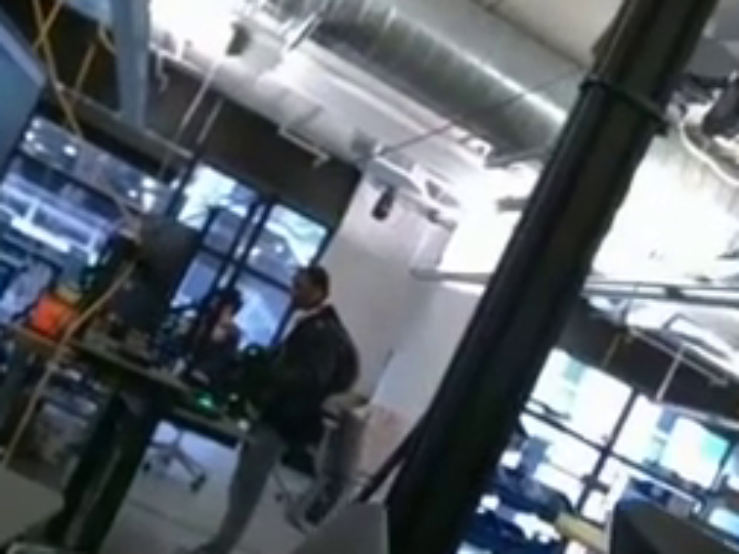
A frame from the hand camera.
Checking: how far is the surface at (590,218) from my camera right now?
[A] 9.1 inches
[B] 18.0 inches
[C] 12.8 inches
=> B
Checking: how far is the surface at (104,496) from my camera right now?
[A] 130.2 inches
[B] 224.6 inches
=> A
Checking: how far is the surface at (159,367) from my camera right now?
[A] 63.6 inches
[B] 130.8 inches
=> B
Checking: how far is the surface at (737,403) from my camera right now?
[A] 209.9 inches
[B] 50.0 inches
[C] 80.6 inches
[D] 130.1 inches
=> A
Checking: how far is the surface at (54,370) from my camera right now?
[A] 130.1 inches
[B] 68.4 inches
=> A
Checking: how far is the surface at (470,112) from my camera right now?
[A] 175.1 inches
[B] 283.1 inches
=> A
